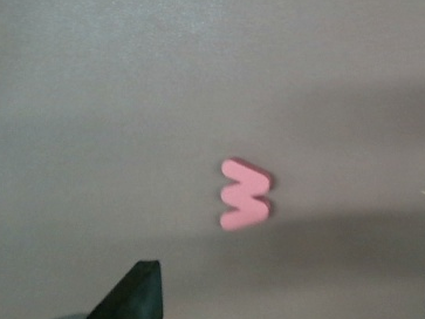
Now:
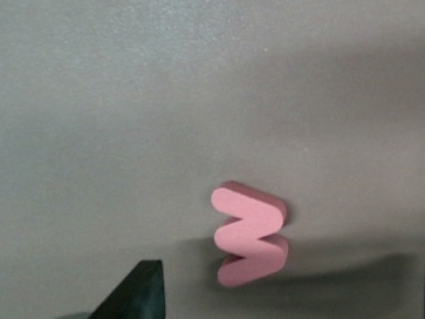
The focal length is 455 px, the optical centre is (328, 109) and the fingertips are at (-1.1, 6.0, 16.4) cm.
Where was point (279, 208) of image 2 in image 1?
[268, 177]
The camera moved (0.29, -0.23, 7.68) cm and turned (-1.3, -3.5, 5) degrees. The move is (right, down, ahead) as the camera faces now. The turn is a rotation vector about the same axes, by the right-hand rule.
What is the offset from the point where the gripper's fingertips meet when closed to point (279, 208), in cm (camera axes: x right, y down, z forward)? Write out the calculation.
In image 1: (268, 177)
Lens distortion: small
Corrected for the turn = (268, 177) rotated by (1.3, 3.5, -5) degrees = (302, 170)
Shift in y = 170 - 208 = -38 px
Pixels from centre = 170 - 109 = 61 px
Depth = (focal length * move down - pixels from centre * move ahead) / shift = (455 * (-0.23) - 61 * 7.68) / (-38) = (-104.65 - 468.48) / (-38) = -573.13 / (-38) = 15.1 cm
Right of the camera = (x - centre x) * depth / focal length = (279 - 328) * 15.1 / 455 = -1.6 cm
Down from the camera = (y - centre y) * depth / focal length = (208 - 109) * 15.1 / 455 = 3.3 cm
Offset = (right, down, depth) - fingertips = (-1.6, 3.3, 15.1) - (-1.1, 6.0, 16.4) = (-0.5, -2.7, -1.3) cm
Would closing now pinch that exact spot? no
